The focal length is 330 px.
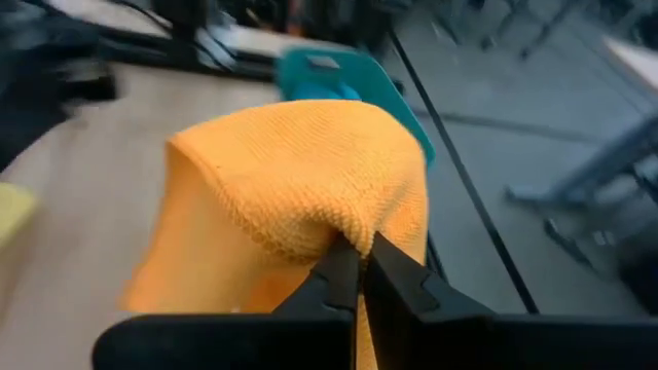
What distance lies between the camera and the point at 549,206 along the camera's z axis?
2.102m

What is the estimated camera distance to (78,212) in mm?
389

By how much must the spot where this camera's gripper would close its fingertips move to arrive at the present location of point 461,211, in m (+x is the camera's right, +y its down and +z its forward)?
(0.715, 0.116, 1.749)

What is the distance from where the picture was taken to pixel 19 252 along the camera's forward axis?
34.7 centimetres

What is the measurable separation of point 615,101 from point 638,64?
250.0 centimetres

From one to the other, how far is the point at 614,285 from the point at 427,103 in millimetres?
1560

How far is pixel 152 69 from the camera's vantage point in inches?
22.20

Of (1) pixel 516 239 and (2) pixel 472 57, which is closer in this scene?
(1) pixel 516 239

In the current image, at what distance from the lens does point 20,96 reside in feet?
0.610

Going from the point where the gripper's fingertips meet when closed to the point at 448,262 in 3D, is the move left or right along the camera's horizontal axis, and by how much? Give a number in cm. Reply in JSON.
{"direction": "right", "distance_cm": 56.1}

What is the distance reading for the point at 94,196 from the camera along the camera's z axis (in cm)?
40.6

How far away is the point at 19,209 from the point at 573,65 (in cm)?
468.7

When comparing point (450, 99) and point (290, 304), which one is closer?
point (290, 304)

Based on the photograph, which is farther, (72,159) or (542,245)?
(542,245)

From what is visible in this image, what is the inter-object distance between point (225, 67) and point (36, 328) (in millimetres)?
459

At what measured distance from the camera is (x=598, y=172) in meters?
2.001

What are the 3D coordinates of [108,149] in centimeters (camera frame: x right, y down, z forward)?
(-30.2, -5.1, 44.9)

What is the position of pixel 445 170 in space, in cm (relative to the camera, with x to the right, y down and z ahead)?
(70.3, -10.4, 204.5)

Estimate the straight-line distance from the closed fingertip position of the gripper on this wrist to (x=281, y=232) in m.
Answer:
0.029

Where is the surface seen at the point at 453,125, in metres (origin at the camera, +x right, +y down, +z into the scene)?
(0.856, -0.427, 2.321)

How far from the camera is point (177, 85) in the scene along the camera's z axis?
559 millimetres

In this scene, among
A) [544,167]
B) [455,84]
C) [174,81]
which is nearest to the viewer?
[174,81]

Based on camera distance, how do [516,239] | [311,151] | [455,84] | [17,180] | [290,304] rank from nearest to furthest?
[290,304]
[311,151]
[17,180]
[516,239]
[455,84]

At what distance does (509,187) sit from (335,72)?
1882 mm

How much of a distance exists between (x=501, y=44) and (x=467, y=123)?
65.39 inches

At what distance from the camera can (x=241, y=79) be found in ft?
2.030

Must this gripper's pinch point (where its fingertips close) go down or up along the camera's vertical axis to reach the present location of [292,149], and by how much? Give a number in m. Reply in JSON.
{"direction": "up", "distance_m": 0.032}
